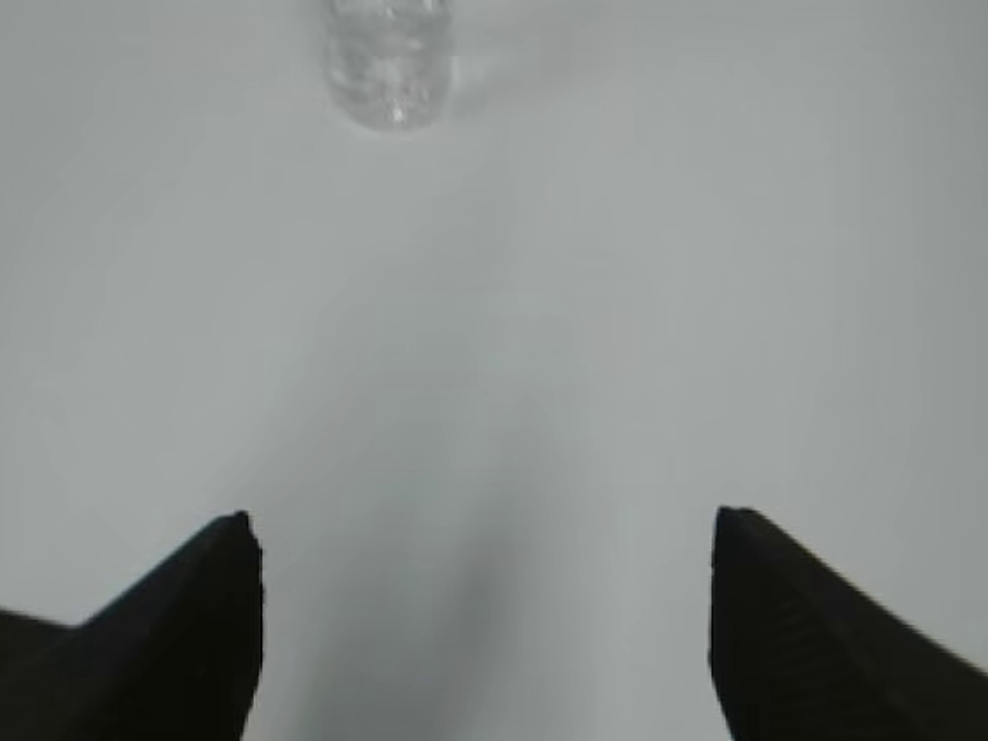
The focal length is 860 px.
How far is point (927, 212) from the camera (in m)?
0.445
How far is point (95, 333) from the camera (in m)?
0.392
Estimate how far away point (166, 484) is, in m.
0.360
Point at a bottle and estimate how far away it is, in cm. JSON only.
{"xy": [388, 60], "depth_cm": 39.7}
